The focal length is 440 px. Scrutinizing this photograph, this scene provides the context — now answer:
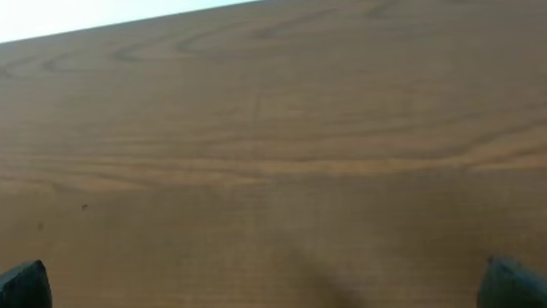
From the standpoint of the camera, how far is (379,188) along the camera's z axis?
311mm

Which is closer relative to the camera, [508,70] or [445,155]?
[445,155]

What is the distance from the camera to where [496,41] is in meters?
0.41

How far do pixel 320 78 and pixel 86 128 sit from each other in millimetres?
248

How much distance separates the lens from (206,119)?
1.372 ft

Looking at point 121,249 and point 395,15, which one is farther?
point 395,15

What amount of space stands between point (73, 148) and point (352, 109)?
0.901 ft

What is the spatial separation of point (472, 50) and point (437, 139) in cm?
13.0

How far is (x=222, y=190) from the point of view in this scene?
1.122 ft

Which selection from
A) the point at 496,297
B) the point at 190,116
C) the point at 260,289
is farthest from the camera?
the point at 190,116

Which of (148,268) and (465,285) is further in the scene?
(148,268)

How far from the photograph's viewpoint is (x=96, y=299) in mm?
291

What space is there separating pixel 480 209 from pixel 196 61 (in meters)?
0.35

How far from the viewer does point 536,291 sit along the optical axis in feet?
0.26

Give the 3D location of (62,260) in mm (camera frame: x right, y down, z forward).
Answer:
(-157, 79, 322)

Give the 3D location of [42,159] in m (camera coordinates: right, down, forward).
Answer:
(-0.229, 0.005, 0.425)

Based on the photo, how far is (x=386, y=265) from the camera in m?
0.27

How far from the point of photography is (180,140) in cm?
40.1

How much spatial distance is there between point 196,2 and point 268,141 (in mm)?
333

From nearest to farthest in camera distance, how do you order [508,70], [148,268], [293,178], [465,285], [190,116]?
[465,285], [148,268], [293,178], [508,70], [190,116]

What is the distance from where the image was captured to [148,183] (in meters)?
0.36

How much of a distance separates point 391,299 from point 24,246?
27.8 centimetres

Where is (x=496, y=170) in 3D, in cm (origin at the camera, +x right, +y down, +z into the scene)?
(15.3, 1.1, 30.3)
